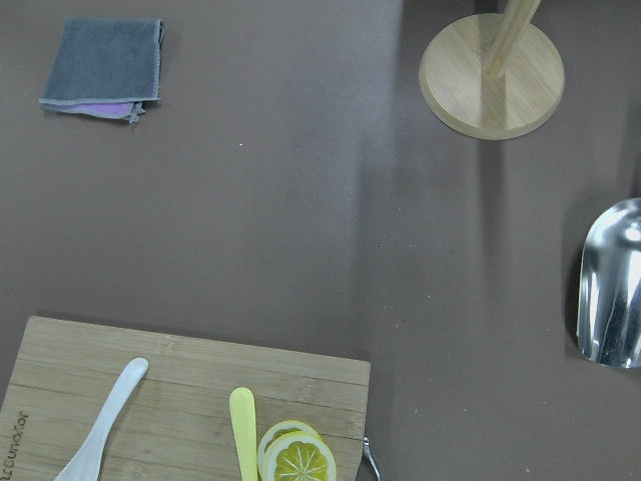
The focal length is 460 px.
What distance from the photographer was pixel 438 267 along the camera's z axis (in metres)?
0.447

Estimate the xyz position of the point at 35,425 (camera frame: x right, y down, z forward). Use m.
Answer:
(-0.257, 0.167, 0.414)

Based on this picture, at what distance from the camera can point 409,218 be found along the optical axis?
0.463m

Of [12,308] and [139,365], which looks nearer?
[139,365]

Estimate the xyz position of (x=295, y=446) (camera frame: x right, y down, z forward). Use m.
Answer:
(-0.021, 0.170, 0.379)

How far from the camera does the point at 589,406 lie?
40.3 centimetres

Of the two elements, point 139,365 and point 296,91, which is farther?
point 296,91

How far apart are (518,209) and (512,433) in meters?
0.207

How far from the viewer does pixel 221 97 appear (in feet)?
1.693

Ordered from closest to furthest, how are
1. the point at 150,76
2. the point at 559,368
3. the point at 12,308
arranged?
the point at 559,368, the point at 12,308, the point at 150,76

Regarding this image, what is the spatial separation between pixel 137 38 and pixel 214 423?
16.84 inches

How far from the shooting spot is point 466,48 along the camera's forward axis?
0.499 metres

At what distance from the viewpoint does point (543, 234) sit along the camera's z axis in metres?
0.448

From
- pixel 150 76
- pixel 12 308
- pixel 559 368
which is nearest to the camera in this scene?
pixel 559 368

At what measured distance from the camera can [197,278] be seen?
460 millimetres

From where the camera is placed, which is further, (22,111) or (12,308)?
(22,111)

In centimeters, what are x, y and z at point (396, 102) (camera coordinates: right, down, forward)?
(8.0, -14.7, 50.0)

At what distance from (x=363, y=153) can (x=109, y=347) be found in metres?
0.311

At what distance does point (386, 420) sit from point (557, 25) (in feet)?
1.508

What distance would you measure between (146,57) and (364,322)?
1.252 ft

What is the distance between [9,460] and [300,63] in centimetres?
48.2

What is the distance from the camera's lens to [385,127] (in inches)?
19.39

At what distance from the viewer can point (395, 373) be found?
1.384ft
